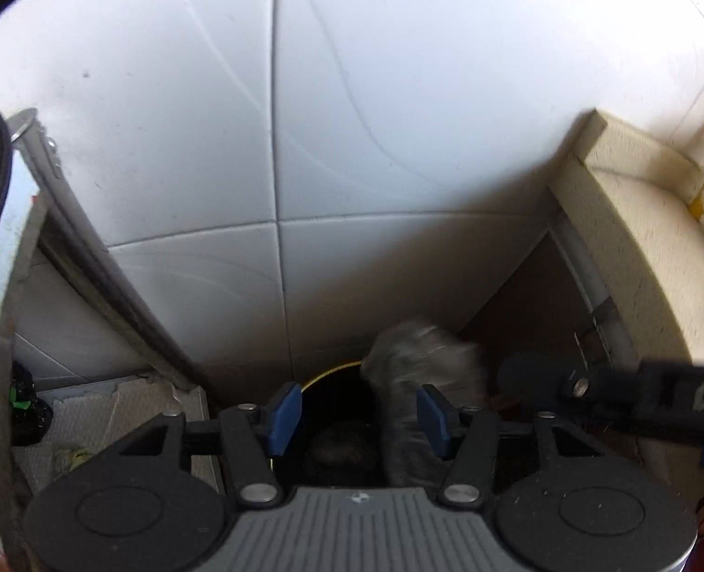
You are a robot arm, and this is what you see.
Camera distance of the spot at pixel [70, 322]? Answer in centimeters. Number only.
25.4
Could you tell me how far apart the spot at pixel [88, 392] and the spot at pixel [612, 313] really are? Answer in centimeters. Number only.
56.3
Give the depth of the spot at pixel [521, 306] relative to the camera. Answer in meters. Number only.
0.314
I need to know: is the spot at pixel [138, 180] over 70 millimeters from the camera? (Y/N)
Y
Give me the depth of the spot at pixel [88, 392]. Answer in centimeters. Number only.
33.4
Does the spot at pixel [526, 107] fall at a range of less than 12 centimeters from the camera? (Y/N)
N
